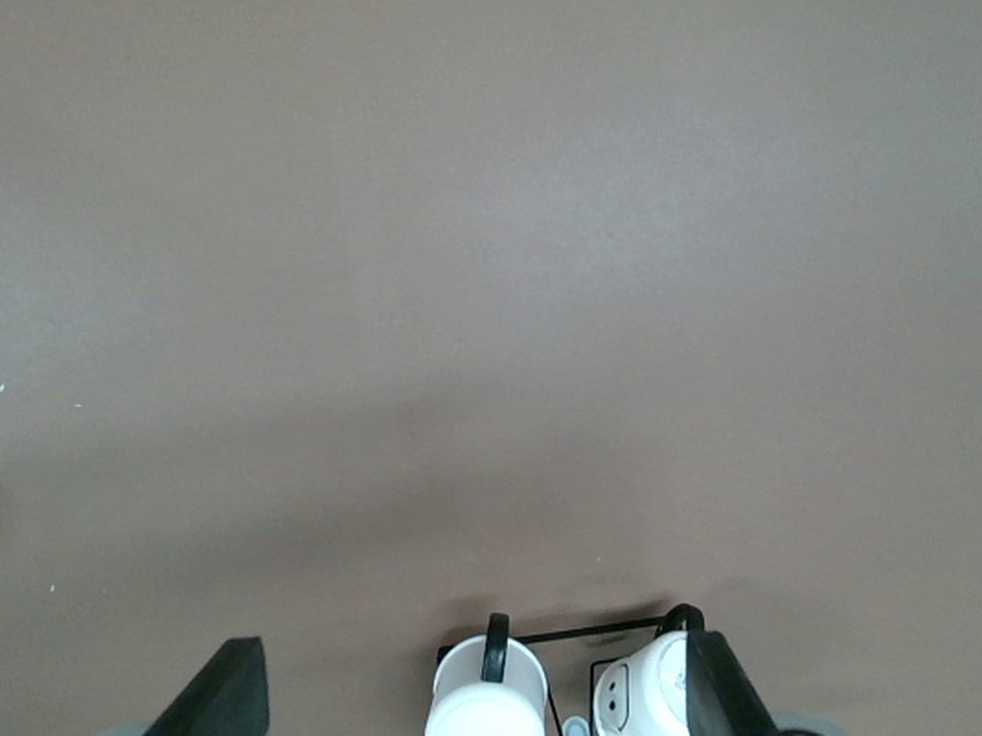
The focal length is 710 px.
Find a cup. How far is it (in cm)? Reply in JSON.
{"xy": [486, 724], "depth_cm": 50.4}
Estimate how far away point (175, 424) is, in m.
0.621
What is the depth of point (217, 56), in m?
0.577
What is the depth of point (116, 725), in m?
0.660
